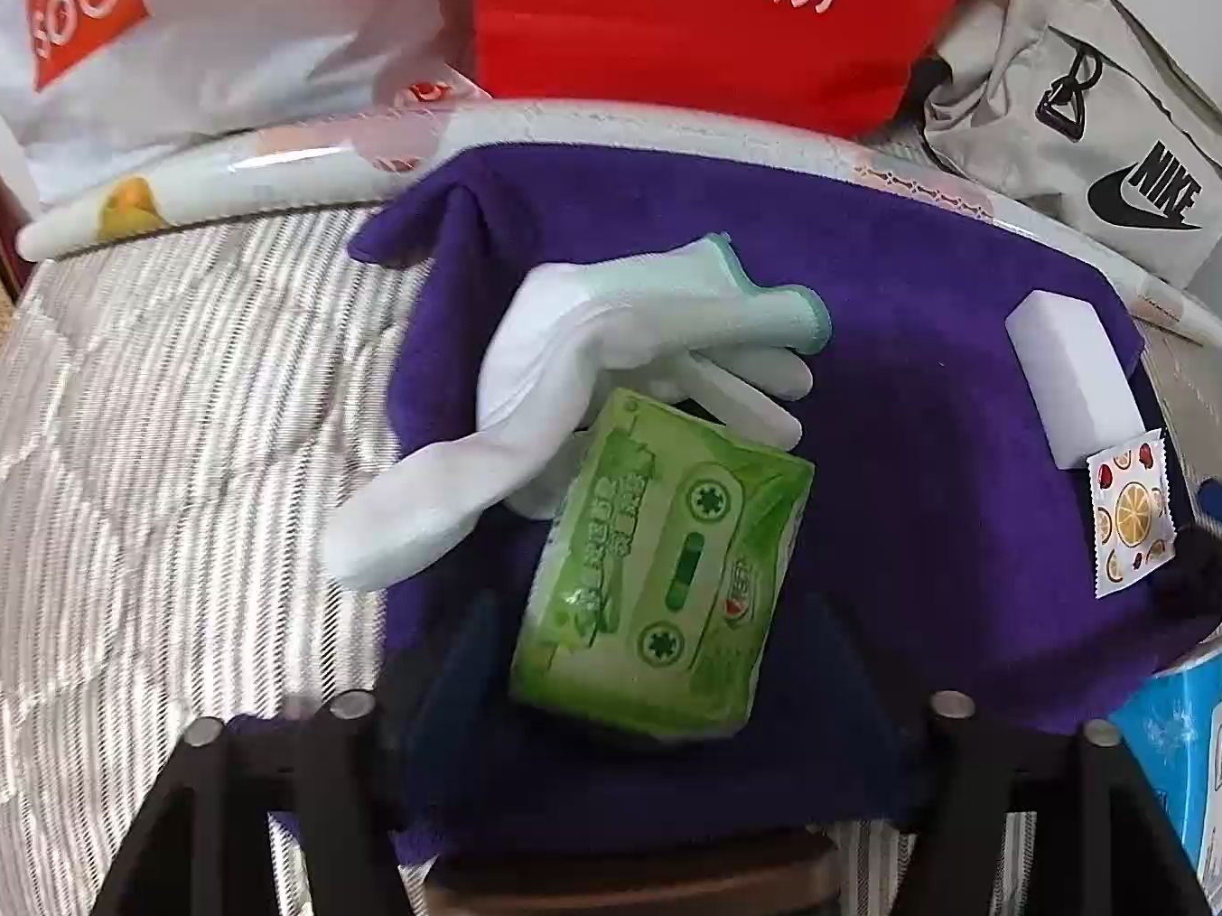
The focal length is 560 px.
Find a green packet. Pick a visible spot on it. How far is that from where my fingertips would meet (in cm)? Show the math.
Where the fingertips would meet: pixel (650, 595), depth ~ 13.1 cm
Green packet: pixel (673, 535), depth ~ 11.7 cm
Forward = object depth - fingertip depth = 11.7 - 13.1 = -1.4 cm
Right of the fingertips ~ 0.5 cm
Down from the fingertips ~ -1.7 cm
Straight-line distance = sqrt(forward**2 + right**2 + down**2) = sqrt((-1.4)**2 + 0.5**2 + (-1.7)**2) = 2.3 cm
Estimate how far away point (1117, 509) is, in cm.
17.6
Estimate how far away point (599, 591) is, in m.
0.114
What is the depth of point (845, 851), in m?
0.131
